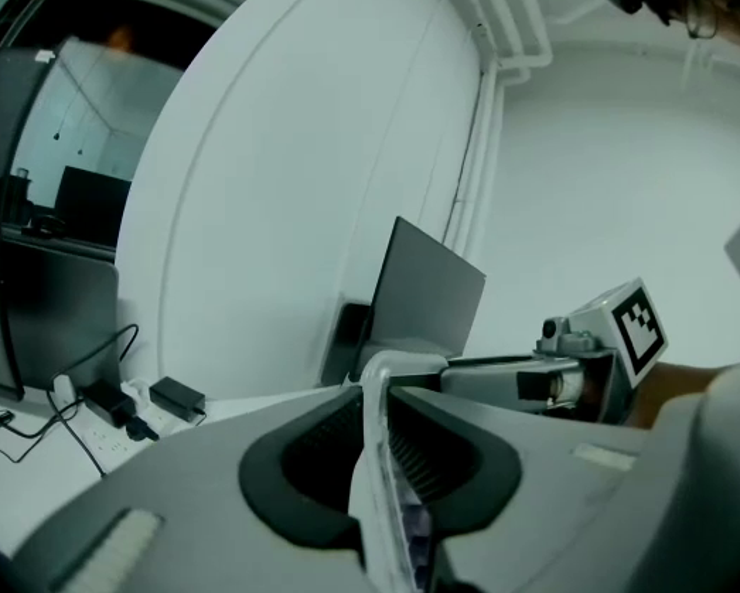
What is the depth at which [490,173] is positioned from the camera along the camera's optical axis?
3.211 ft

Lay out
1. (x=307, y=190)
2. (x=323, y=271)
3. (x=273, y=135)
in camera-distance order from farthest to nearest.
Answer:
(x=323, y=271) → (x=307, y=190) → (x=273, y=135)

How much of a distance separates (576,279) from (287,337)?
124.4 centimetres

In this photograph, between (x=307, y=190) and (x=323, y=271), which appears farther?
(x=323, y=271)

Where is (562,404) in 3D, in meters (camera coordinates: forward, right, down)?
(0.113, 0.140, 0.081)

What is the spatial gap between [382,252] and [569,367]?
0.63 m

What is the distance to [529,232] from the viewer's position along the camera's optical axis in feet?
3.01

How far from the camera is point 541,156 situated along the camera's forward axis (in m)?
0.86

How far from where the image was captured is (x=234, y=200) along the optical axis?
1.200ft

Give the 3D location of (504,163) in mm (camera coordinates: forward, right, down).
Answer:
(992, 786, -786)

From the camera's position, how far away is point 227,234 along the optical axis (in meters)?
0.38

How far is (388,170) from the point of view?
62.3 centimetres

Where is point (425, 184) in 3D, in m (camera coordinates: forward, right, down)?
(0.764, 0.215, -0.443)

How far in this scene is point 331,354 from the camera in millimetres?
522

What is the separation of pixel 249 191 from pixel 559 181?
54.64 inches

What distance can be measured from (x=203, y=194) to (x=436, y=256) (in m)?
0.53

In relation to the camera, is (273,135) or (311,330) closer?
(273,135)

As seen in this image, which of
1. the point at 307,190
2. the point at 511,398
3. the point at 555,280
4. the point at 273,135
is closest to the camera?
the point at 511,398

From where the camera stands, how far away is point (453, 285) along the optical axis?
626 mm

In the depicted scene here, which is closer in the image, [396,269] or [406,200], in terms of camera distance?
[396,269]

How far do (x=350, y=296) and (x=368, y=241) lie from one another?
0.595 feet

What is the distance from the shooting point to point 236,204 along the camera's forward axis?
1.224 ft

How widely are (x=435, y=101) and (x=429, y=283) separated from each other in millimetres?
791
